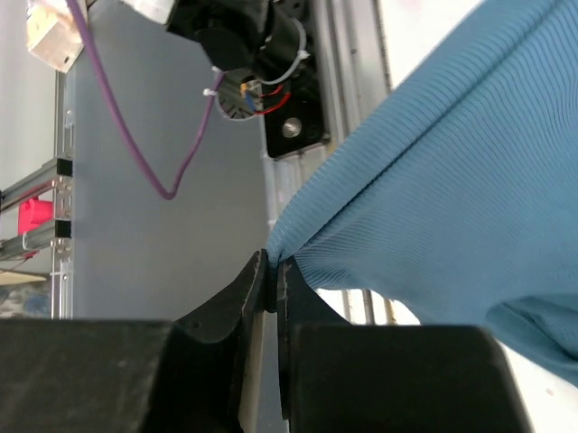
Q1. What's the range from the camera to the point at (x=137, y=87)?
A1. It's 52.9 cm away.

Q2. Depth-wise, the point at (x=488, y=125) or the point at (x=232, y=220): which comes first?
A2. The point at (x=488, y=125) is the nearer one.

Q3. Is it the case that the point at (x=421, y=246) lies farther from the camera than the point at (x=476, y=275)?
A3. no

